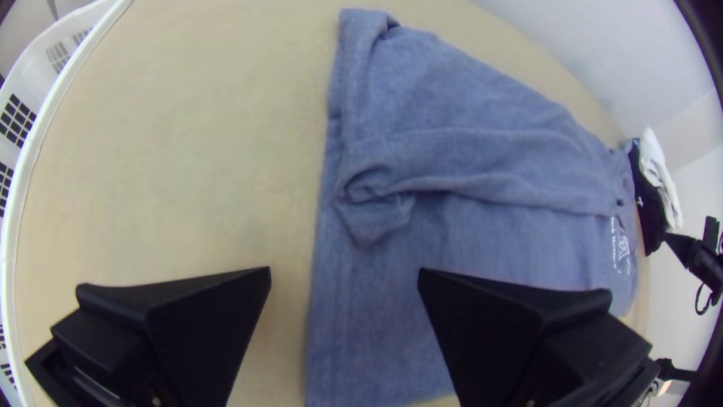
**Question:** Next: the surface at (285,108) or the surface at (324,302), which is closer to the camera?
**Answer:** The surface at (324,302)

**Question:** Next: the surface at (547,258) or the surface at (218,197), which is closer to the camera?
**Answer:** The surface at (218,197)

**Question:** How far away from the viewer does the surface at (472,295) sit?
**Answer:** 6.9 centimeters

**Question:** What distance separates the surface at (163,291) from the camera?
**Answer:** 5.3 centimeters

**Question:** Let me know the depth of the surface at (187,286).
**Answer:** 6.0 centimeters

